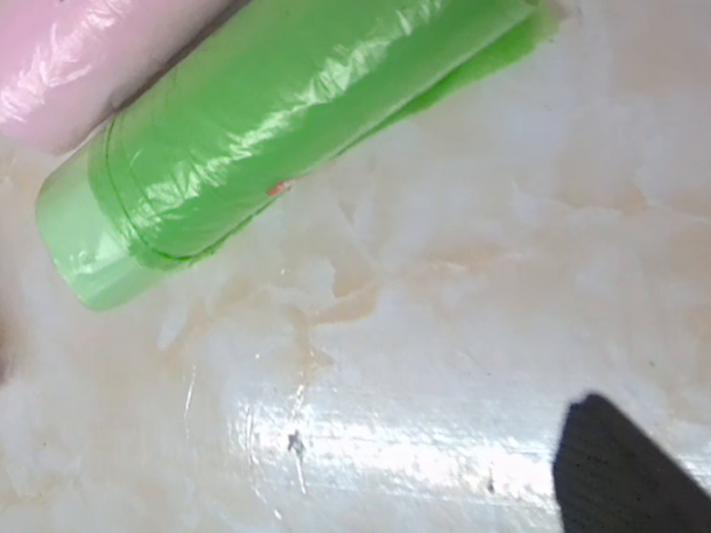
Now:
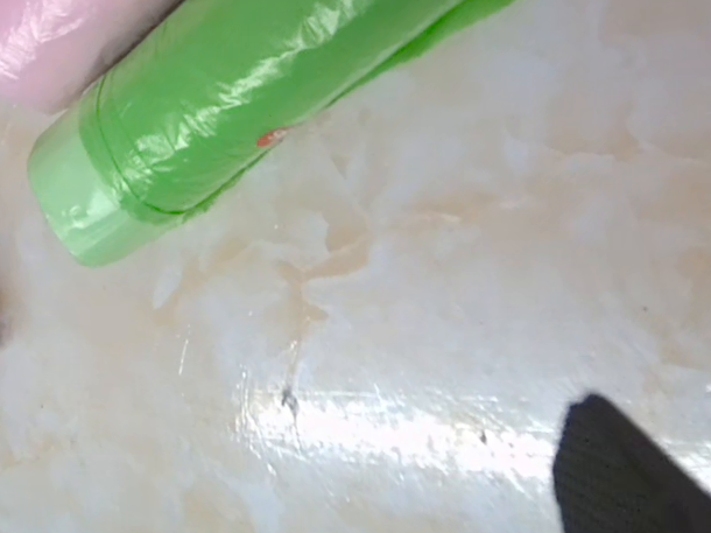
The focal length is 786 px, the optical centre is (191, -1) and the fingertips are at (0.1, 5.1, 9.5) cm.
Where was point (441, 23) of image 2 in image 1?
[450, 78]
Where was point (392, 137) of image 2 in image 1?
[400, 186]
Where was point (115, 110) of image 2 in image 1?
[125, 157]
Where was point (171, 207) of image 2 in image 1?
[180, 252]
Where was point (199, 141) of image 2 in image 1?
[209, 191]
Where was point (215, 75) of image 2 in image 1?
[225, 125]
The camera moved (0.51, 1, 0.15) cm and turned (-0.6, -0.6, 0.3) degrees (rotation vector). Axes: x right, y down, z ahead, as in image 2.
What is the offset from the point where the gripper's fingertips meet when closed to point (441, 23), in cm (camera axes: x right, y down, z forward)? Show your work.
In image 1: (450, 78)
Lens distortion: small, but non-square pixels can throw off triangulation
Depth ≈ 19.4 cm
Right of the camera = (x - centre x) · depth / focal length = (441 - 191) · 19.4 / 786 = 6.2 cm
Down from the camera = (y - centre y) · depth / focal length = (23 - (-1)) · 19.4 / 786 = 0.6 cm
From the fingertips = (right, down, depth) - fingertips = (6.2, 0.6, 19.4) - (0.1, 5.1, 9.5) = (6.1, -4.5, 9.9) cm
Is that point where the fingertips would close? no
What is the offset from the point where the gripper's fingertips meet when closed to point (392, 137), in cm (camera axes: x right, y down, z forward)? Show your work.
In image 1: (400, 186)
Lens distortion: small, but non-square pixels can throw off triangulation
Depth ≈ 21.4 cm
Right of the camera ≈ 5.5 cm
Down from the camera ≈ 3.5 cm
From the fingertips = (right, down, depth) - fingertips = (5.5, 3.5, 21.4) - (0.1, 5.1, 9.5) = (5.4, -1.6, 11.9) cm
Is that point where the fingertips would close? no
